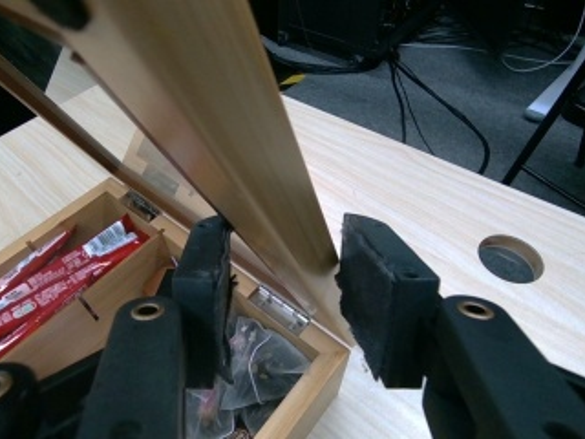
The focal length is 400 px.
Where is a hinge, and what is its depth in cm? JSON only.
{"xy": [264, 297], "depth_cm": 24.4}
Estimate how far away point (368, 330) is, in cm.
8.1
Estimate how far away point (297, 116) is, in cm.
48.5
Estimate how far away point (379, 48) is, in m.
1.62
